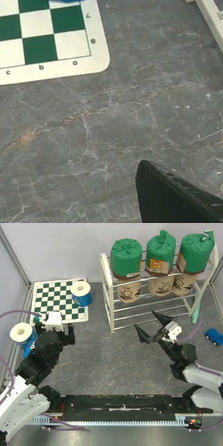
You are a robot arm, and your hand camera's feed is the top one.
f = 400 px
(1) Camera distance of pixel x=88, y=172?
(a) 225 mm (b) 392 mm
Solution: b
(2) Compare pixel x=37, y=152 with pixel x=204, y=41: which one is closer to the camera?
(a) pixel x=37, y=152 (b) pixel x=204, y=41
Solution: a
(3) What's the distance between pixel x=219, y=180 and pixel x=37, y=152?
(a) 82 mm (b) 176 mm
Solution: b
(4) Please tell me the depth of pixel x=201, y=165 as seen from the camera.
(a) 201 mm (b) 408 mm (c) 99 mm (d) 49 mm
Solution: b
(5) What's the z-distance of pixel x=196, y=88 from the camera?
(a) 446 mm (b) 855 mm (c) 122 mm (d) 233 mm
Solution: a
